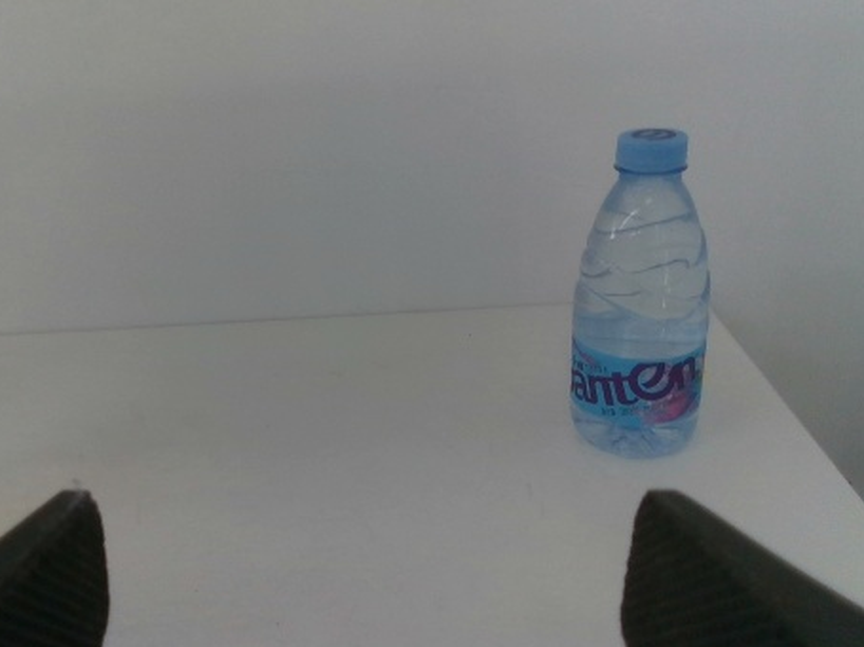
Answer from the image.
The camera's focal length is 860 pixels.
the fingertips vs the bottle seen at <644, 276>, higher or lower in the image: lower
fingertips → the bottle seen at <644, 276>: 13.3 inches
